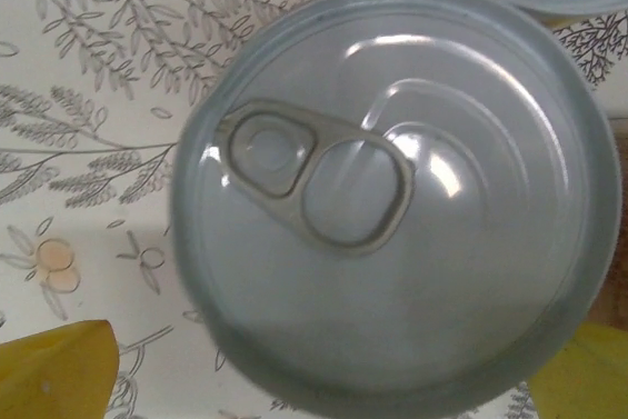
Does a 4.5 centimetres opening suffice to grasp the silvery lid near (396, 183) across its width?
no
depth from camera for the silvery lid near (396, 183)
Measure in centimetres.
7.1 centimetres
